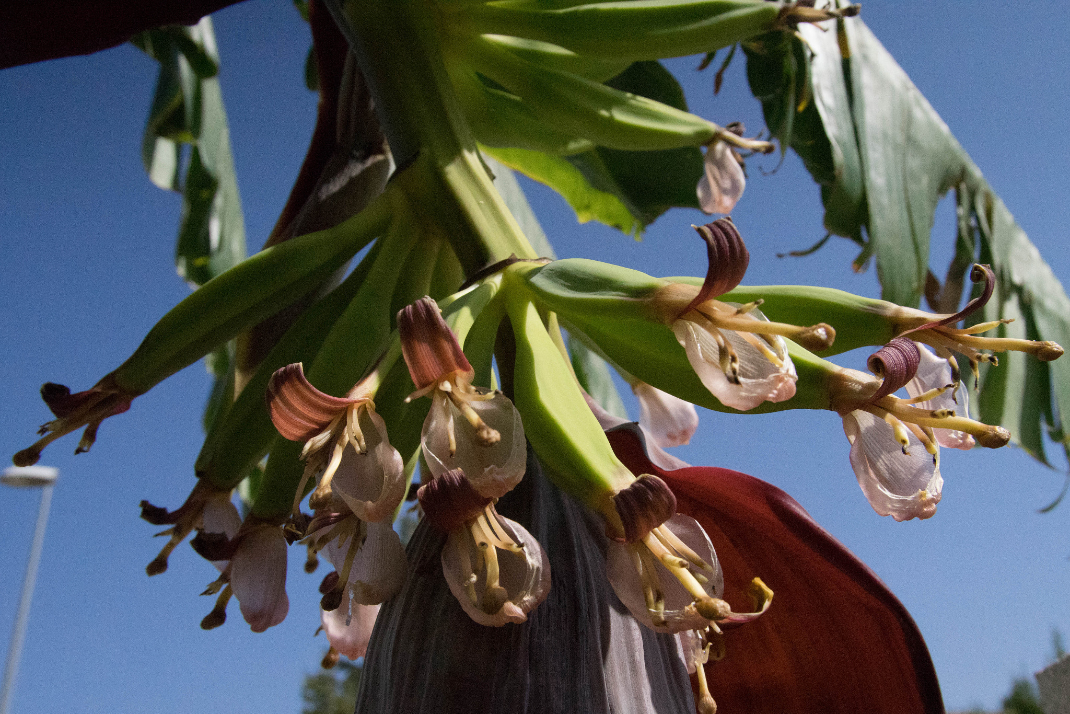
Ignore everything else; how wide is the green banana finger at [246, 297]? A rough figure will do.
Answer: 2cm
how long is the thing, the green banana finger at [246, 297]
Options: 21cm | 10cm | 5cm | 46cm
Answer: 10cm
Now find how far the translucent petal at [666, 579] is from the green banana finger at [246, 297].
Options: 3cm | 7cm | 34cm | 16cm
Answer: 16cm
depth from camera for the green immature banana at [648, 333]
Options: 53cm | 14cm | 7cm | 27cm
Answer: 27cm
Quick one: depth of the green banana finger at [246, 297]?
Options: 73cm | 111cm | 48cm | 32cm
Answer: 32cm
